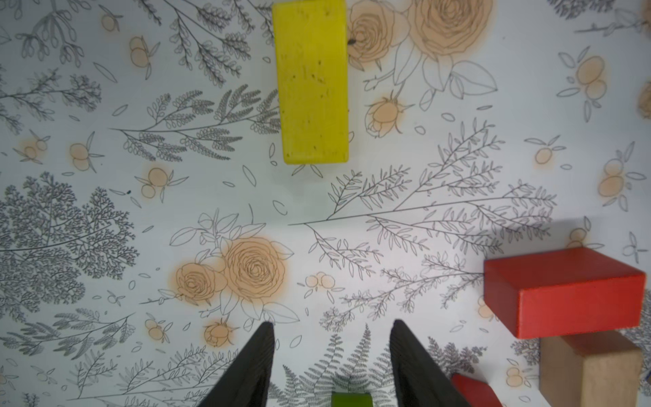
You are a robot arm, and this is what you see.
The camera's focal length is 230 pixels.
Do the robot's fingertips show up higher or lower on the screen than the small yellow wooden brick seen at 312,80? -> Lower.
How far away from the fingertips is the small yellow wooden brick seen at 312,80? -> Roughly 0.098 meters.
